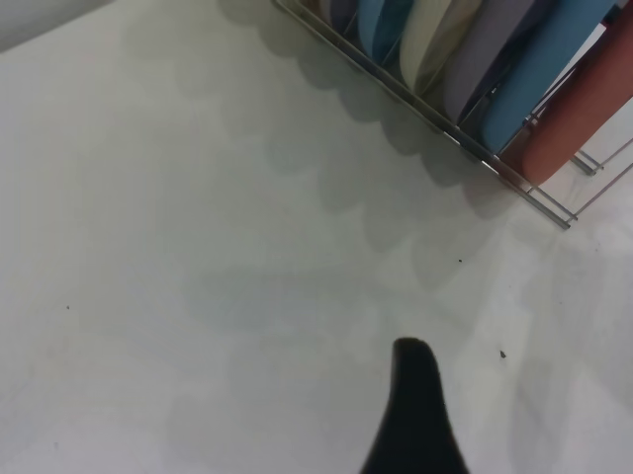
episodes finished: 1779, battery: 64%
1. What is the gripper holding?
The gripper doesn't appear to be holding anything.
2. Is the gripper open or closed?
Can't tell; only one dark tip shows
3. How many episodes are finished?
1779 episodes are finished.
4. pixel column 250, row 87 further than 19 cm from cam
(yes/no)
Yes.
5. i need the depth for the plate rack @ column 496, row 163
45.1 cm.
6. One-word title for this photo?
Rack
